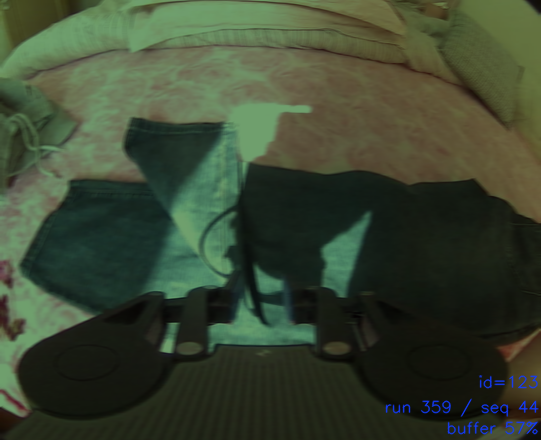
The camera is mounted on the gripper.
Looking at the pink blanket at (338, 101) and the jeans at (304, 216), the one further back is the pink blanket.
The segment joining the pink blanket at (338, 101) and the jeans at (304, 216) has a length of 30.6 centimetres.
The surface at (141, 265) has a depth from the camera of 24.2 centimetres.
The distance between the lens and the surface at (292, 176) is 30.5 centimetres.
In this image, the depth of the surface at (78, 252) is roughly 23.7 centimetres.
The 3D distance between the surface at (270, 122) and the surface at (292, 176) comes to 13.6 centimetres.
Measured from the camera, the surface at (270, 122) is 38.7 centimetres away.
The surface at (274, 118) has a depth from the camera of 39.3 centimetres.
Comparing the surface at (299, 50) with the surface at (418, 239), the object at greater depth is the surface at (299, 50).
